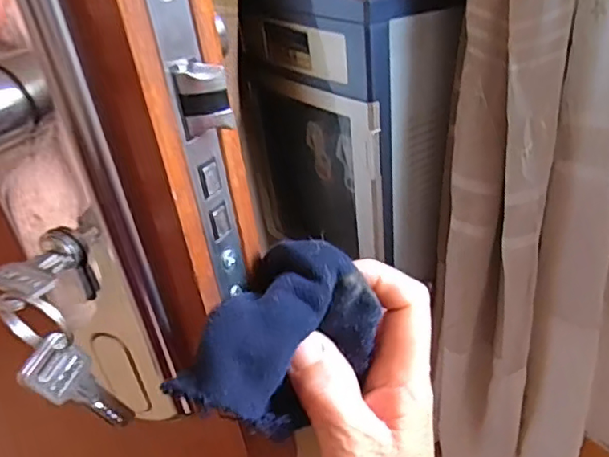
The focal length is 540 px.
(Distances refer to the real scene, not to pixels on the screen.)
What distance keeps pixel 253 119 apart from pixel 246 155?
0.077 m

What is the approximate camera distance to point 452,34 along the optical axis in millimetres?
764

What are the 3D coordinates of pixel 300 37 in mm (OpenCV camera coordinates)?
(3, -247, 771)

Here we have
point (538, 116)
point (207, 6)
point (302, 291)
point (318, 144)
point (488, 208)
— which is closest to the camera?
point (207, 6)

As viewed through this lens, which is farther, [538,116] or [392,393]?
[538,116]

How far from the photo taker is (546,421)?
810mm

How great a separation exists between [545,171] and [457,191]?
0.129m

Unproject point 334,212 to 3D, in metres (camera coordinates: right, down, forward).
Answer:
(0.057, -0.025, 0.956)

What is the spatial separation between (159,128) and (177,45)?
27 mm

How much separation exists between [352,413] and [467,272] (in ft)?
2.118

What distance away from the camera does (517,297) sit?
2.537ft

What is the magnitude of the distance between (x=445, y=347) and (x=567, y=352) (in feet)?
0.700

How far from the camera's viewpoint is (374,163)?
0.764 metres

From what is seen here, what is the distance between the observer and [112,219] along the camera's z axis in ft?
0.655

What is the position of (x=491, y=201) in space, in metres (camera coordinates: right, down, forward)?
(0.269, -0.039, 0.754)

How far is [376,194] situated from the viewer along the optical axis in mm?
793

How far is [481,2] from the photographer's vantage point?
2.190 ft

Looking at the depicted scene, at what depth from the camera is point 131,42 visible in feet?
0.561

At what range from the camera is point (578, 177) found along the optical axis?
0.665m

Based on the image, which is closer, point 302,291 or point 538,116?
point 302,291

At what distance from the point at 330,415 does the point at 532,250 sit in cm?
61.0

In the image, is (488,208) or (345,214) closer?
(488,208)

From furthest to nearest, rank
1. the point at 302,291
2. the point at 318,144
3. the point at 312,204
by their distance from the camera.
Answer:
1. the point at 312,204
2. the point at 318,144
3. the point at 302,291
